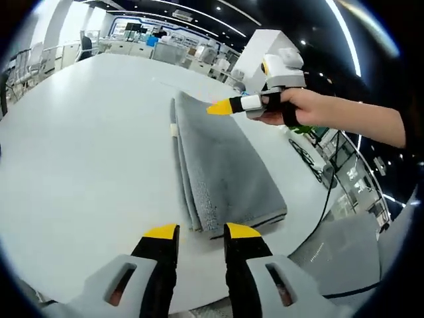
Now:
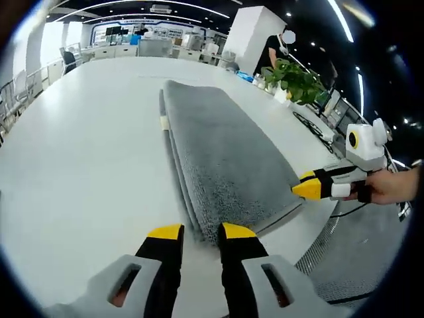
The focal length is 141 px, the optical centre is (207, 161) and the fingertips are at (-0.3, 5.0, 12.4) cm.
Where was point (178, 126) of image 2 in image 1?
[187, 136]
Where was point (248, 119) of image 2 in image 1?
[246, 140]
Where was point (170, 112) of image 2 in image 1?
[180, 122]
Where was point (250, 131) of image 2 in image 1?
[247, 151]
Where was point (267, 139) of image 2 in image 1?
[260, 160]
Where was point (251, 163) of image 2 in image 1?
[242, 177]
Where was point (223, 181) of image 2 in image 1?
[221, 190]
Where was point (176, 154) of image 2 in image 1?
[183, 159]
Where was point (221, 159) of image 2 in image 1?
[221, 172]
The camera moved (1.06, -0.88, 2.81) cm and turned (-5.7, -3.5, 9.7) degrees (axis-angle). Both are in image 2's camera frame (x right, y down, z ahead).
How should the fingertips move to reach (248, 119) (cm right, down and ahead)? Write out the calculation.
Same point in image 1: (246, 140)
Lens distortion: small
With the camera's turn undone = (246, 140) rotated by (5.7, 3.5, -9.7) degrees = (251, 118)
Disparity in x = 251 - 248 = 3 px, too small to triangulate
Estimated depth ≈ 28.8 cm
Right of the camera ≈ 8.9 cm
Down from the camera ≈ -9.1 cm
From the fingertips = (right, down, depth) - fingertips = (8.9, -9.1, 28.8) - (-0.3, 5.0, 12.4) = (9.2, -14.1, 16.4) cm
Between the fingers? no
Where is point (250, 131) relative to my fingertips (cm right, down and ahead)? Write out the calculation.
Same point in image 1: (247, 151)
Lens distortion: small
With the camera's turn undone = (247, 151) rotated by (5.7, 3.5, -9.7) degrees = (254, 129)
Disparity in x = 254 - 250 = 4 px, too small to triangulate
Estimated depth ≈ 25.5 cm
Right of the camera ≈ 8.3 cm
Down from the camera ≈ -5.7 cm
From the fingertips = (right, down, depth) - fingertips = (8.3, -5.7, 25.5) - (-0.3, 5.0, 12.4) = (8.6, -10.7, 13.1) cm
Between the fingers? no
